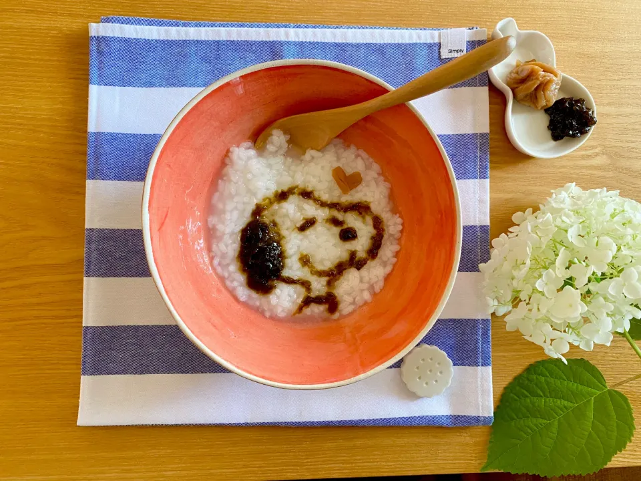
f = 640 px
the wooden spoon depth value: 364 mm
range the blue and white striped cloth near [118, 264] to the white flower-shaped dish near [529, 117]: 290 mm
object width the white ceramic chopstick rest: 34 mm
bigger of the wooden spoon and the white flower-shaped dish: The wooden spoon
the orange bowl near [190, 231] breadth: 201 mm
